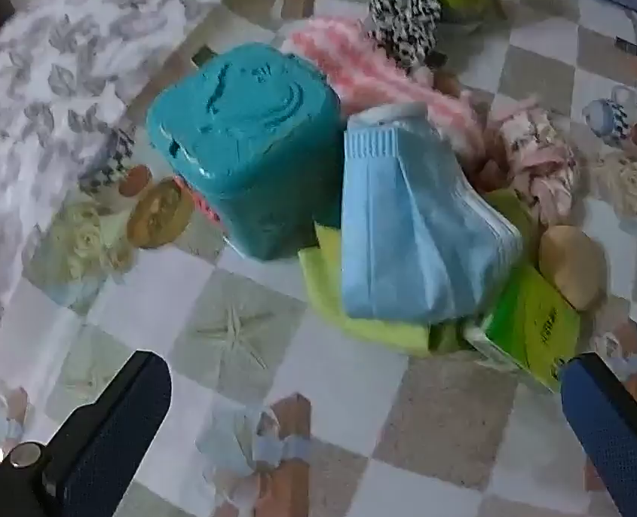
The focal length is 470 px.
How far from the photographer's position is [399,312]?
0.182 meters

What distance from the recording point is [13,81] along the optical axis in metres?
0.485

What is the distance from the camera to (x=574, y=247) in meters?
0.238

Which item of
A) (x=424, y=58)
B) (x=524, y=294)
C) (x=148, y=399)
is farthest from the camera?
(x=424, y=58)

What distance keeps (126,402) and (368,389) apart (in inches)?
6.90

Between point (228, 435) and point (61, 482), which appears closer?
point (61, 482)

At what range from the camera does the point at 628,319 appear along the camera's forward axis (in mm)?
232

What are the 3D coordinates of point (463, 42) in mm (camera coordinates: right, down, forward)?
(128, -192, 366)

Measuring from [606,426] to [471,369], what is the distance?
0.165 meters

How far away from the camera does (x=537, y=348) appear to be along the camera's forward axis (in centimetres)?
20.9

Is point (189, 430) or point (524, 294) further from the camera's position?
point (189, 430)

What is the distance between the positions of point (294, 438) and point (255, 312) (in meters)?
0.081

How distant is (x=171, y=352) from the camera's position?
274mm

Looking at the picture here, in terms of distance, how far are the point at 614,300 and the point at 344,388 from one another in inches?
6.76

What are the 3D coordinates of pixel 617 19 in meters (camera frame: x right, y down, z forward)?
(0.324, -0.258, 0.377)

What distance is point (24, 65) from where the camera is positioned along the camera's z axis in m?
0.497

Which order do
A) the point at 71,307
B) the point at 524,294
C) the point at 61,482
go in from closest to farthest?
the point at 61,482, the point at 524,294, the point at 71,307

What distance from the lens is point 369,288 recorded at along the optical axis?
7.31 inches

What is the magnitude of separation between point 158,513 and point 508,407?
202mm

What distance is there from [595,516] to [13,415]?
367mm

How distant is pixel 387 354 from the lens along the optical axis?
25.3 cm

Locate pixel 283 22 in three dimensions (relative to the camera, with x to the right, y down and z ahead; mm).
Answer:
(-39, -233, 416)

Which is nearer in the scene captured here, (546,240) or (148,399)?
(148,399)
